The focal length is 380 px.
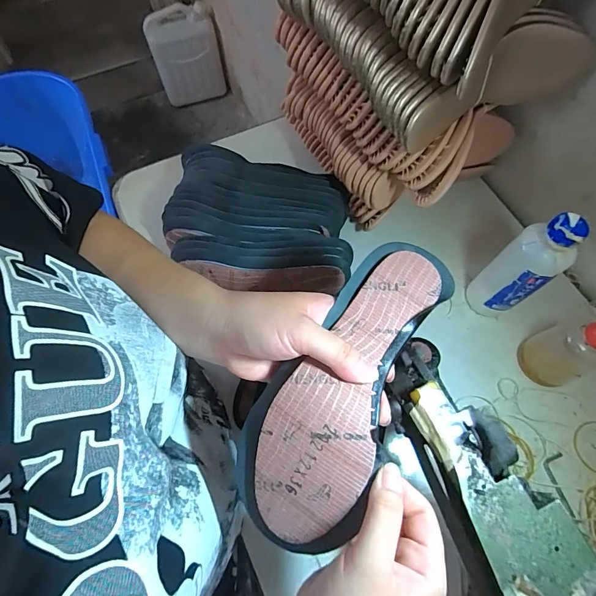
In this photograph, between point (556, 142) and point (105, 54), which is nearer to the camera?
point (556, 142)

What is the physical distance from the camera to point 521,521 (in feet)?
0.835

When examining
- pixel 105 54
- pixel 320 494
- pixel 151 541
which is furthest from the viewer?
pixel 105 54

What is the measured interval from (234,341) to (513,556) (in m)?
0.228

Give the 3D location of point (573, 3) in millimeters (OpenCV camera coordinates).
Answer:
(268, -287, 374)

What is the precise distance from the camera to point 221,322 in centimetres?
26.7

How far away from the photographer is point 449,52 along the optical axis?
0.300 m

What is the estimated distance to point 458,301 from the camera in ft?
1.683

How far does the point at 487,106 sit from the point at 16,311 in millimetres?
467

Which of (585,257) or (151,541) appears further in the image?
(585,257)

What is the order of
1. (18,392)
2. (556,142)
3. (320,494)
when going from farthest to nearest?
1. (556,142)
2. (320,494)
3. (18,392)

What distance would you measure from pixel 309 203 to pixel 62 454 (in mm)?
394

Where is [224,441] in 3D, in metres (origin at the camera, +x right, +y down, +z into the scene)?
(-0.073, 0.144, 0.385)

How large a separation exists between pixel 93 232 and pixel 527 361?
0.496 m

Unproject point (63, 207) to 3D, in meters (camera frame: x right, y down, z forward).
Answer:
(-0.195, -0.076, 0.319)

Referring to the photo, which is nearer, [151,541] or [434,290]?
[151,541]

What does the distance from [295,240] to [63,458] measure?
0.342 m

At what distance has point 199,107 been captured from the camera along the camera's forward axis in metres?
1.722

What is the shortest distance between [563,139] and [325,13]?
305 millimetres

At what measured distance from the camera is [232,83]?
164.0cm

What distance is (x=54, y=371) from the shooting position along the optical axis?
0.189 meters

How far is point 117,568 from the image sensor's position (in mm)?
179

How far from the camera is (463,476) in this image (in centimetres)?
26.6
